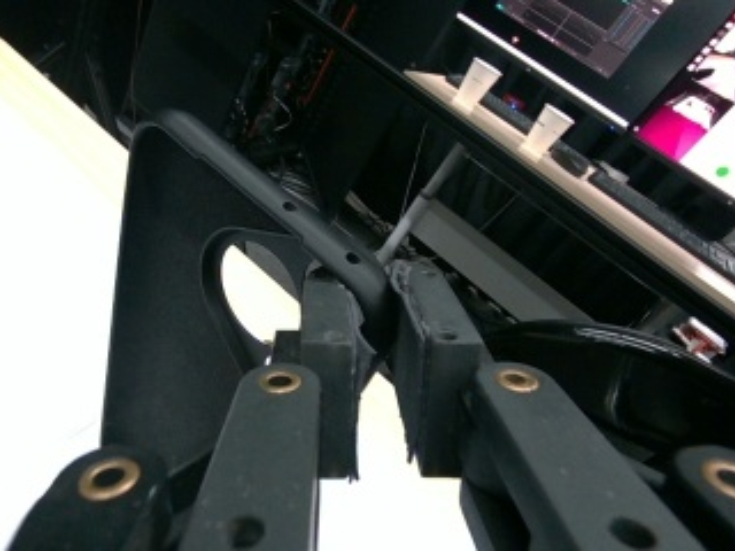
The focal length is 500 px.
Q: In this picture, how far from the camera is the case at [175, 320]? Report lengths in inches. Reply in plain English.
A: The z-distance from the camera to the case at [175, 320] is 5.7 in.
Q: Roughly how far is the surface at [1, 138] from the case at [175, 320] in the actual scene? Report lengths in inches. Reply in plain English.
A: The vector from the surface at [1, 138] to the case at [175, 320] has a length of 15.4 in.
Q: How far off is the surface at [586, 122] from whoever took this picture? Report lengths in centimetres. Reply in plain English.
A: The distance between the lens and the surface at [586, 122] is 162.4 cm.
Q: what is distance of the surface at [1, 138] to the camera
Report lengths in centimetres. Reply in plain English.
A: From the lens, the surface at [1, 138] is about 40.4 cm away.
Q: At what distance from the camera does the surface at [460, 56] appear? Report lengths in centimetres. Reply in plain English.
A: From where the picture was taken, the surface at [460, 56] is about 151.8 cm away.
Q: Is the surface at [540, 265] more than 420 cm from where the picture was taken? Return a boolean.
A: false
